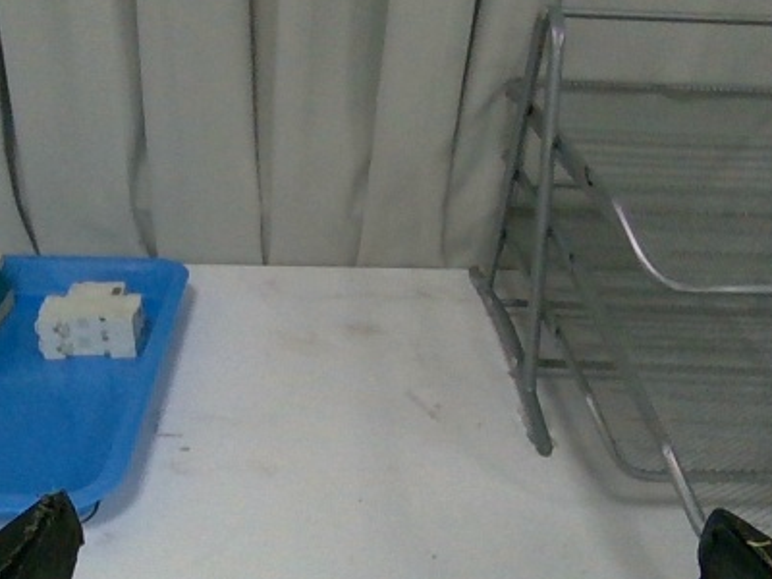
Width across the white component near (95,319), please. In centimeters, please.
Maybe 8.2 centimeters.
